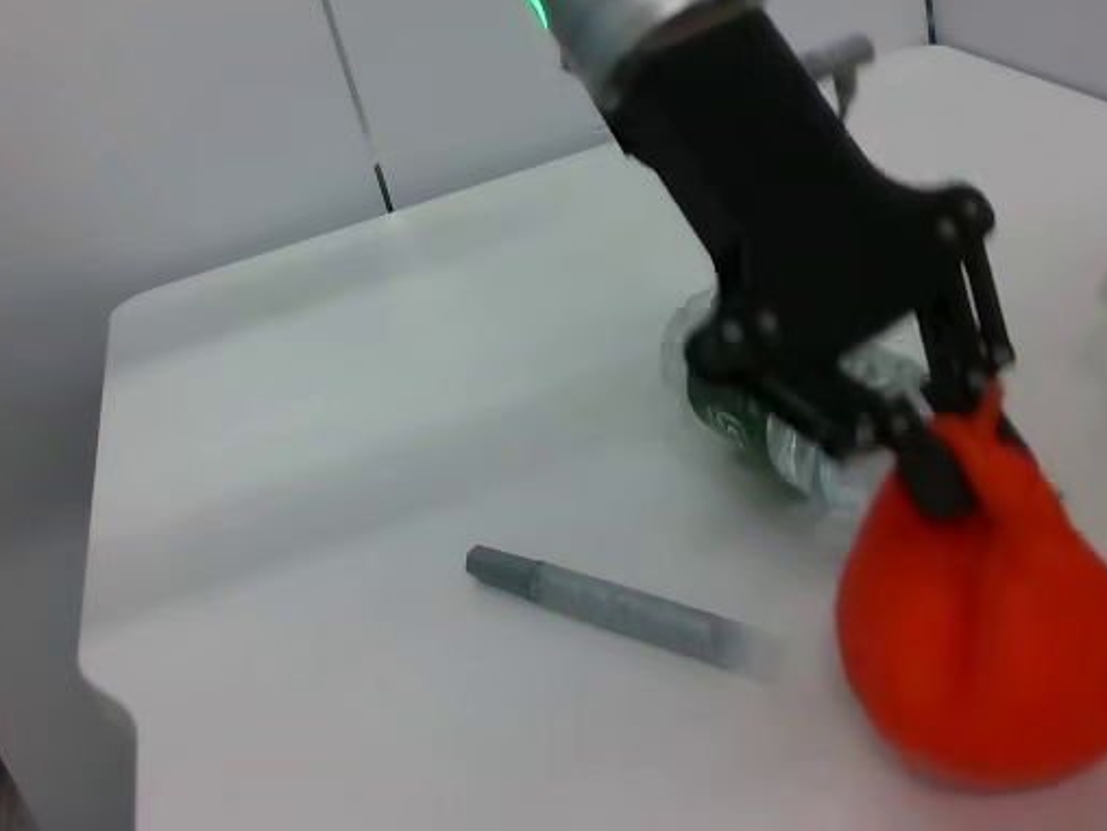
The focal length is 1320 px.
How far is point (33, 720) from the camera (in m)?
0.981
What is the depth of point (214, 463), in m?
0.638
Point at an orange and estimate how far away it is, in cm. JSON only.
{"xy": [1001, 631], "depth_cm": 33.7}
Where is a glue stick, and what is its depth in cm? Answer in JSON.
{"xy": [611, 605], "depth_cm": 45.9}
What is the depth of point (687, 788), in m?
0.391
